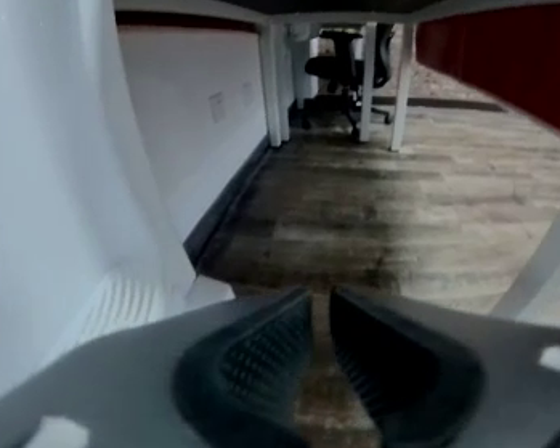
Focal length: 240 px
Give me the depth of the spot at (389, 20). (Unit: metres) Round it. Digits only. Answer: 0.79
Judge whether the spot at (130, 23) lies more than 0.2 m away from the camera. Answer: yes
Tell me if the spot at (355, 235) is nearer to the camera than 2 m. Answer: yes
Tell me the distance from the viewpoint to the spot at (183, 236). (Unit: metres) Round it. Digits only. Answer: 0.70
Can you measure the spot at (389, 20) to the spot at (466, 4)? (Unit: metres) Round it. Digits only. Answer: 0.61
